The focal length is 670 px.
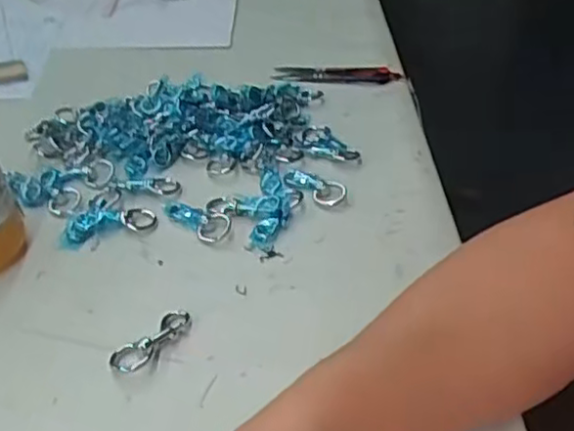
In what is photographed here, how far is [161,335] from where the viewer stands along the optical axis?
36.1cm

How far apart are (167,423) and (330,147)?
25.0cm

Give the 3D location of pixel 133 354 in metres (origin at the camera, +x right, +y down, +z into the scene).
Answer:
(-0.079, 0.072, 0.349)

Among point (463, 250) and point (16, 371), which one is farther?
point (16, 371)

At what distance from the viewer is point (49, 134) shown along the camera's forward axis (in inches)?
20.66

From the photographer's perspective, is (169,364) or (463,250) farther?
(169,364)

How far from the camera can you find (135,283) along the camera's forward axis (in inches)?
15.71

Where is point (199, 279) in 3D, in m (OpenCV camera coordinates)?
(-0.052, 0.038, 0.401)

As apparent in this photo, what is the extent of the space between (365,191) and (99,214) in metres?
0.180

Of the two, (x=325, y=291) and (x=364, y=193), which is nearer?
(x=325, y=291)

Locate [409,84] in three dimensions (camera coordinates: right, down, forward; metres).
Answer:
(0.108, -0.116, 0.590)

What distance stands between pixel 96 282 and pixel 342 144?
0.675 feet

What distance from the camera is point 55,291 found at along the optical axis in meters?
0.392

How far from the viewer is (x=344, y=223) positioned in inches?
17.28

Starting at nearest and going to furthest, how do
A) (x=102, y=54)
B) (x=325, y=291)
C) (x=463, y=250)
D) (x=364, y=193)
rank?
1. (x=463, y=250)
2. (x=325, y=291)
3. (x=364, y=193)
4. (x=102, y=54)

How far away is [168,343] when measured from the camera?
35.9 cm

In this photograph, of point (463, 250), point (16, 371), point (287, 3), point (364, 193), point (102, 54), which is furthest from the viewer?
point (287, 3)

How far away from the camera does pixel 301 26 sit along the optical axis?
0.747 m

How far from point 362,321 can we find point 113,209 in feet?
0.615

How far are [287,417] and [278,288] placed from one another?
0.536ft

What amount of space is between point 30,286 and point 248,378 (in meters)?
0.150

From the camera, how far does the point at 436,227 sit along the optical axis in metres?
0.437

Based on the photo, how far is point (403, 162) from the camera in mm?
492
